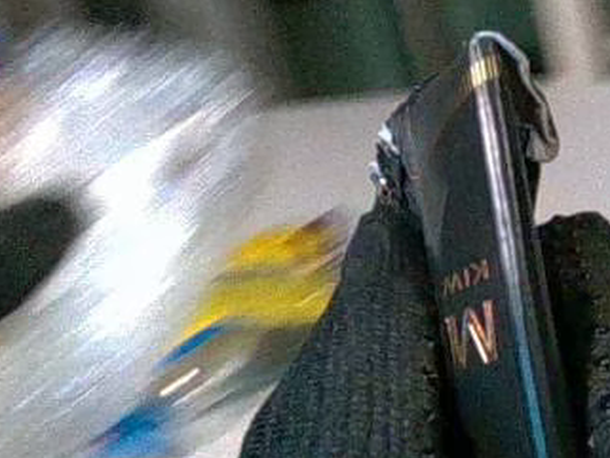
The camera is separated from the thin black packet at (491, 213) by 2.6 inches.
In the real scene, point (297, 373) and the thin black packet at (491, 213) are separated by 0.9 inches, point to point.
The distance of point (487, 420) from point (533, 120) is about 1.3 inches.
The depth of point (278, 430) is 2.5 inches.
